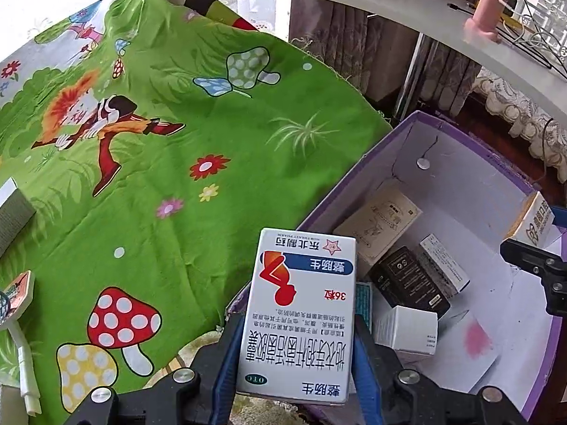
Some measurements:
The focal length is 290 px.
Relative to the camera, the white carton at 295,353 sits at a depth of 97 millimetres.
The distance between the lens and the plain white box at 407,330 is 218 millimetres.
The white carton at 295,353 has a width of 39 millimetres.
